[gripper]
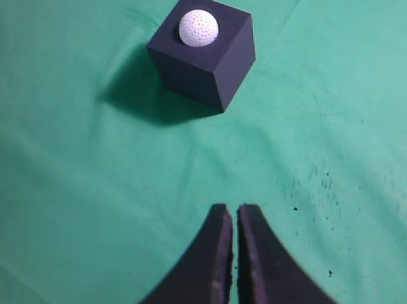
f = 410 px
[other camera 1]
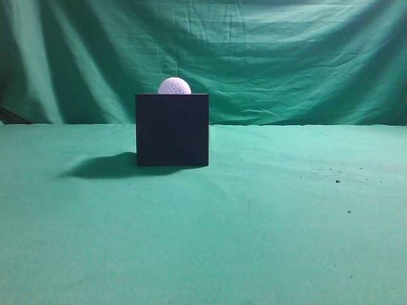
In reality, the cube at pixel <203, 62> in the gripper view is 10.9 cm wide.
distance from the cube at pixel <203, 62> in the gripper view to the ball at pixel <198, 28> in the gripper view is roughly 3.5 cm
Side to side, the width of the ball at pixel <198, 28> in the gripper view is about 3.7 cm.
